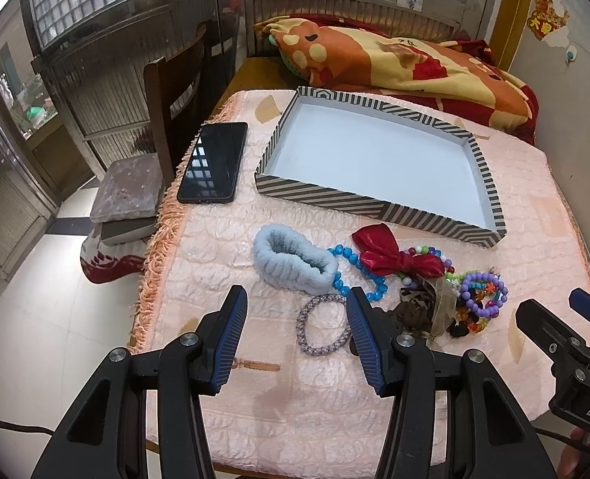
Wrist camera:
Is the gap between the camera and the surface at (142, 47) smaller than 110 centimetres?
Yes
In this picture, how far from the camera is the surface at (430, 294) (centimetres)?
20.6
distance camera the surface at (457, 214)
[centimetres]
29.1
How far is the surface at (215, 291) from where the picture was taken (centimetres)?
23.6
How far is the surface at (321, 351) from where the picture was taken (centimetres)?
20.8
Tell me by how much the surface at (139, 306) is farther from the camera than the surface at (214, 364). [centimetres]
15.6
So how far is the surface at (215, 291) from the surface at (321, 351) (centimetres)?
11.7
